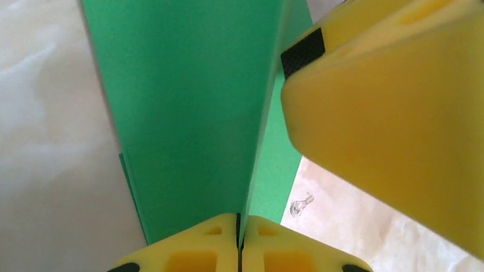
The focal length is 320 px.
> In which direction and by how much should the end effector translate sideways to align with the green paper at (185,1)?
Left by 1.9 cm
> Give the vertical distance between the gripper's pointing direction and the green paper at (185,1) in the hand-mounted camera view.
Up by 6.0 cm
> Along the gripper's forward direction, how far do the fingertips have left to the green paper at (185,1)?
4.2 cm
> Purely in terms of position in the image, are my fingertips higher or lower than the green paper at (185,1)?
Lower
